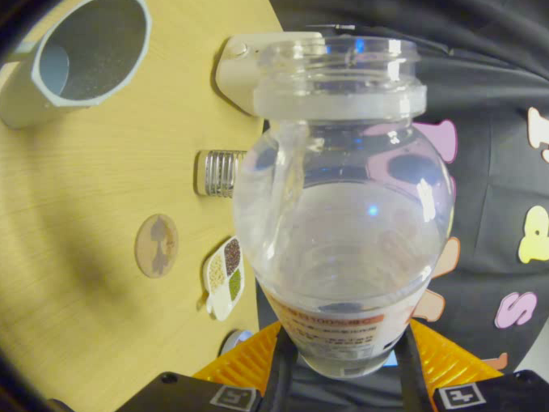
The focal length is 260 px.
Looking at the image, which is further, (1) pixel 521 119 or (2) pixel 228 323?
(1) pixel 521 119

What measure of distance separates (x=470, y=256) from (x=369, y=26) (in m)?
1.00

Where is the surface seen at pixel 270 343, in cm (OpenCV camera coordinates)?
(-0.6, 7.4, 11.2)

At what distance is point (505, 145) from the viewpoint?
0.64m

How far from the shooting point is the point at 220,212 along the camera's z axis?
47.7cm

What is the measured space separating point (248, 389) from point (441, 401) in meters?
0.06

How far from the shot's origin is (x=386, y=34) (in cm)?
70.6

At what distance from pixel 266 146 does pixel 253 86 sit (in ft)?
1.19

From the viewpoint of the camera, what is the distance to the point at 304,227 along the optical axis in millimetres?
61

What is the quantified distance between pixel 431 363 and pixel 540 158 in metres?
1.07

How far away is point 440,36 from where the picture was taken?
0.63 m

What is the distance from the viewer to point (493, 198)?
2.138 feet

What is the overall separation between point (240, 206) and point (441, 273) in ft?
2.80

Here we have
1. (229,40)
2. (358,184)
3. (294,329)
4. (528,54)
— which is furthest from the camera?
(528,54)

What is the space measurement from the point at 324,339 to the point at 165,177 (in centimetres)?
30.6

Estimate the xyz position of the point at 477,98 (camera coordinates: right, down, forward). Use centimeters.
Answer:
(67.5, -46.6, 66.2)

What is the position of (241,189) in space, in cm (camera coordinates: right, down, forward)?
(-0.9, -0.5, 7.3)

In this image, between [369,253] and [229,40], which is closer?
[369,253]

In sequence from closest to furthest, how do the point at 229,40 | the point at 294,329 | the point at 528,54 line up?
the point at 294,329
the point at 229,40
the point at 528,54

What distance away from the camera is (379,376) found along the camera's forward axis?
66.2 cm

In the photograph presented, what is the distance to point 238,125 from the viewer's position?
51.7cm

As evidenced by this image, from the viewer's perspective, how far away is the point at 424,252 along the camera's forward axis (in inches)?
2.26

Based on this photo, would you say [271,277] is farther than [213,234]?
No
